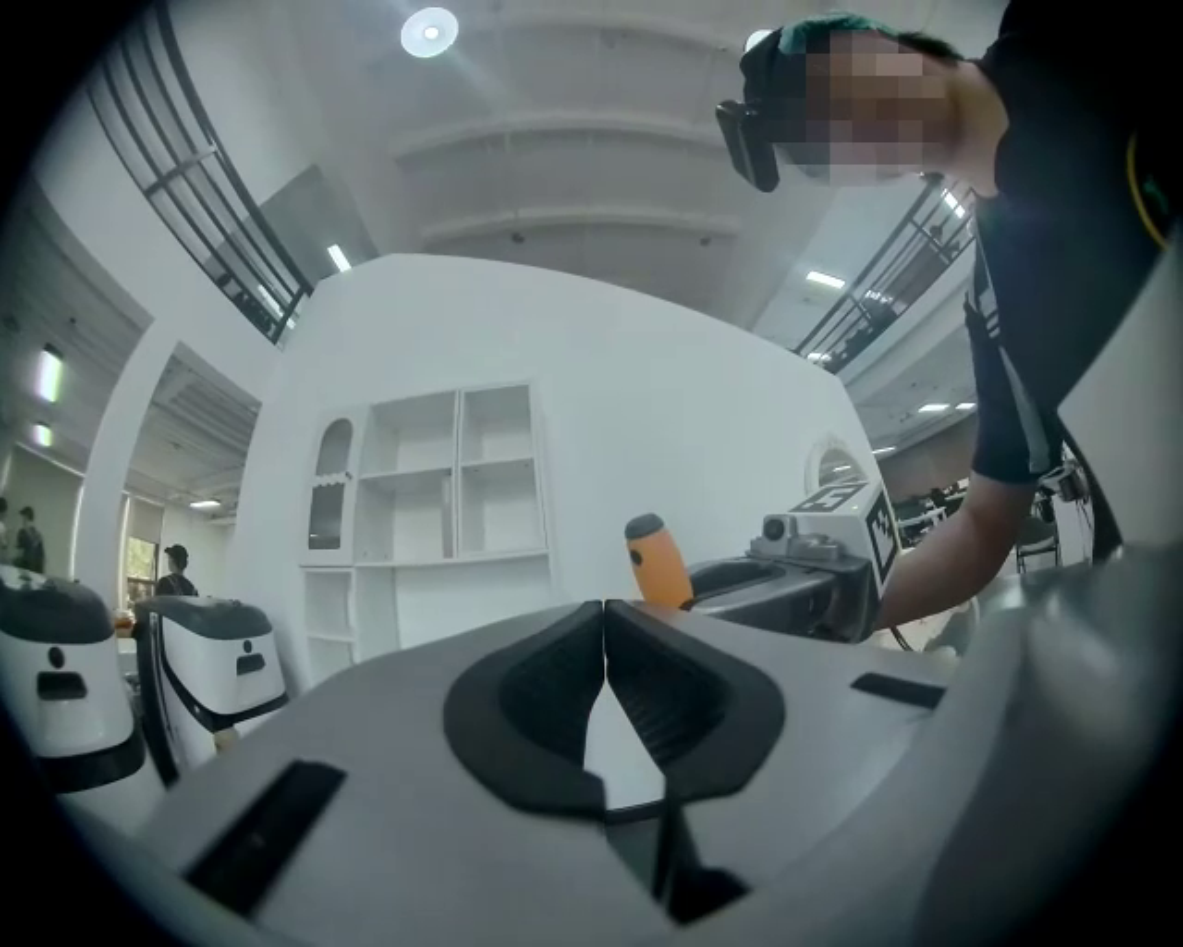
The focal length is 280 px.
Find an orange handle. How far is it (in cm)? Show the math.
Location: (658, 566)
Edges: (634, 570), (680, 555)
Size in the image = sqrt((680 - 634)^2 + (570 - 555)^2) = 48 px
Actual size ≈ 2.5 cm
Depth = focal length * actual size / size in the image = 280 * 2.5 / 48 = 14.6 cm
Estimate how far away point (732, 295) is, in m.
4.756
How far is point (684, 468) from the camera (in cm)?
125.2
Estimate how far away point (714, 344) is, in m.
1.546
